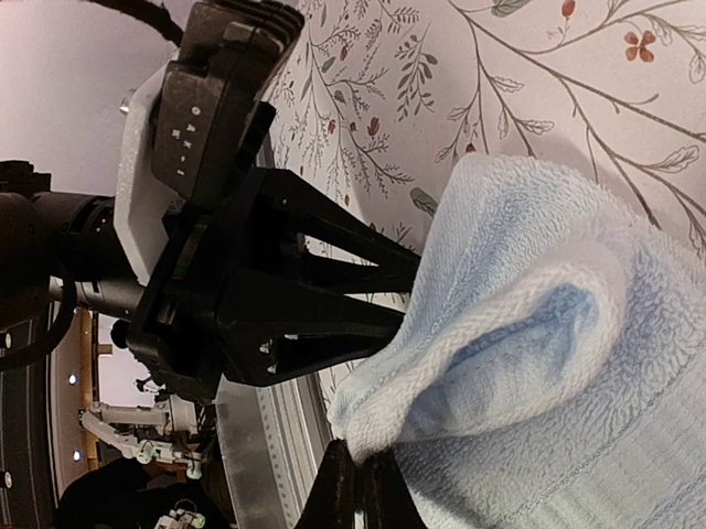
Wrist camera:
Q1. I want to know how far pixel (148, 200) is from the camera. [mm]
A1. roughly 99 mm

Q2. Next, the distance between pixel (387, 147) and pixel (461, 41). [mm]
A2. roughly 70 mm

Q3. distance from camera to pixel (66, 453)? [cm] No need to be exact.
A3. roughly 293 cm

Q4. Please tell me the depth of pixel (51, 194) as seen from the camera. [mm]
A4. roughly 149 mm

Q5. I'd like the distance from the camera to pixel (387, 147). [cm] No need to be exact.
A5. roughly 20 cm

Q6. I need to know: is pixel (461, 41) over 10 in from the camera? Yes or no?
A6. no

